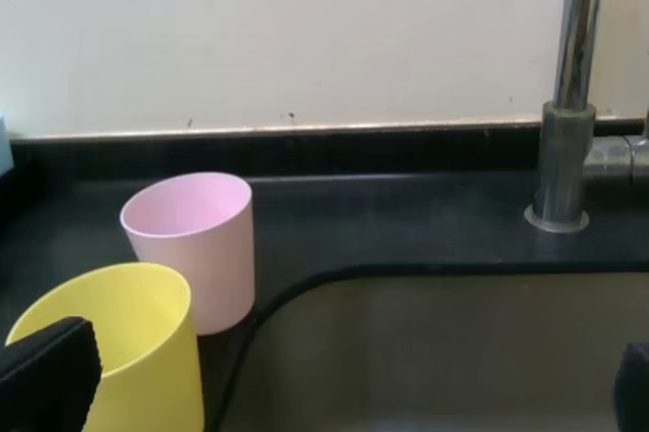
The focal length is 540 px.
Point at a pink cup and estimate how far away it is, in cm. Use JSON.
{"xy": [186, 217], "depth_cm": 33.8}
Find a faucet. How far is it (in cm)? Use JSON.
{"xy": [578, 155], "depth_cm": 39.0}
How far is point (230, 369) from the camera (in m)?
0.307
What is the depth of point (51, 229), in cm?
45.7
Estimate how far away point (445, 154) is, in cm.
49.6
